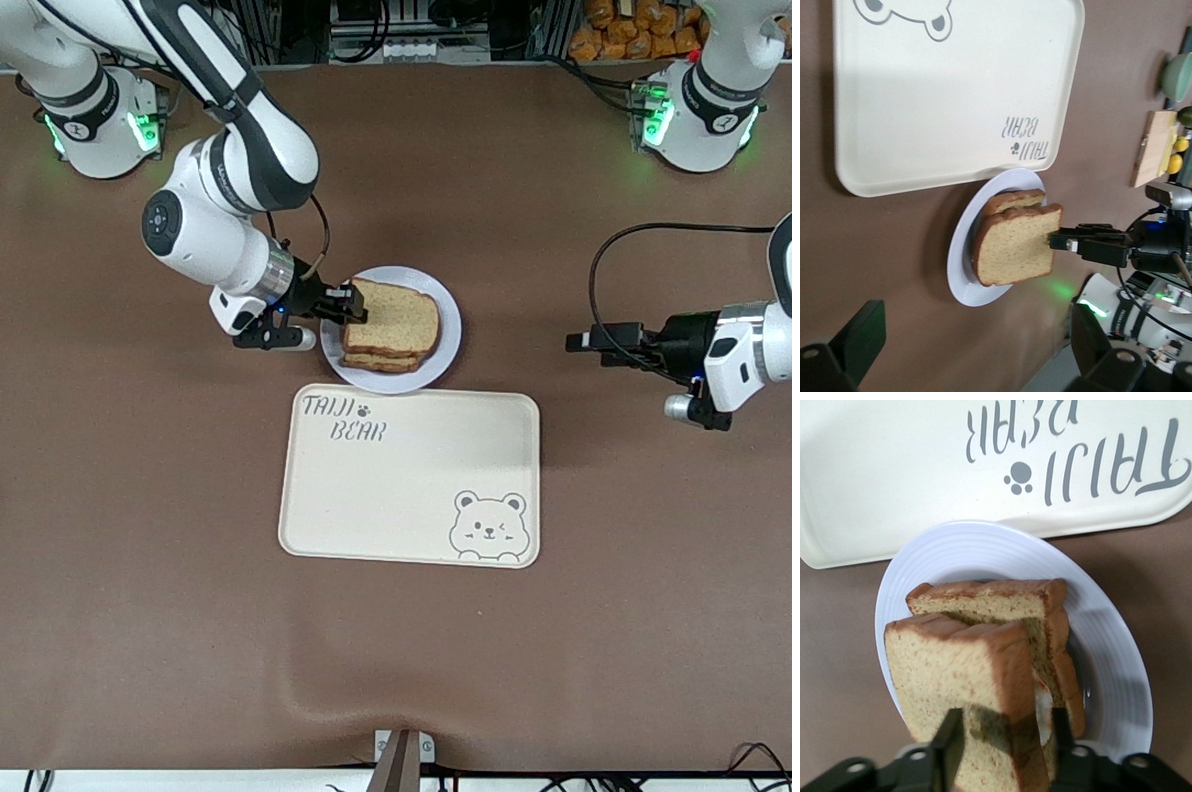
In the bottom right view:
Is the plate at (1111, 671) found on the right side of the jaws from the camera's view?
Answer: Yes.
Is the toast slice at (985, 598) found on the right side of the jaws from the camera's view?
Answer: No.
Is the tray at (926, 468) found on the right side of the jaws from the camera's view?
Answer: No.
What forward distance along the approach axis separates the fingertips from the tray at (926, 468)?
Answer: About 89 mm.
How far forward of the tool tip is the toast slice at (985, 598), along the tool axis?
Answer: About 30 mm.
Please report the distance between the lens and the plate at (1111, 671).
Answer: About 175 mm.
